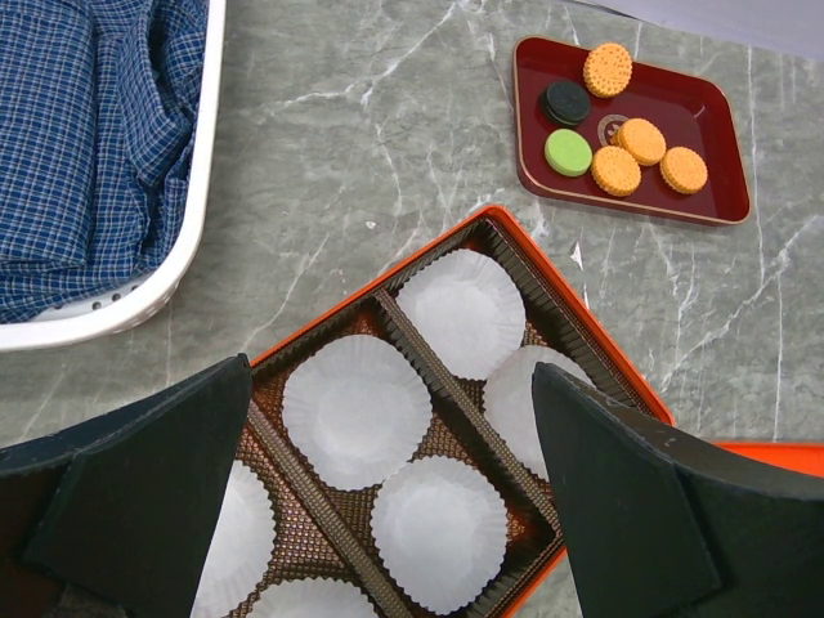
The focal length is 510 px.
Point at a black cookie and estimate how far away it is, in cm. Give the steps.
Location: (564, 102)
Edges: (549, 86), (583, 120)
Apparent span = √((583 - 549)² + (120 - 86)²) = 48 px
Actual span ≈ 4.4 cm
Distance from the camera = focal length · actual span / apparent span = 510 · 4.4 / 48 = 46.8 cm
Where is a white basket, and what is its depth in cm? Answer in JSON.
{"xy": [119, 309], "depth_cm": 23.9}
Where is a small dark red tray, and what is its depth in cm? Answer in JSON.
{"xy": [683, 103], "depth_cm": 51.4}
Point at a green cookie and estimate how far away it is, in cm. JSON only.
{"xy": [568, 151], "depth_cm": 44.3}
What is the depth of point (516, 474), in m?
0.31
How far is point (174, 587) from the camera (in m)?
0.10
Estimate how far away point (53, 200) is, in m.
0.29
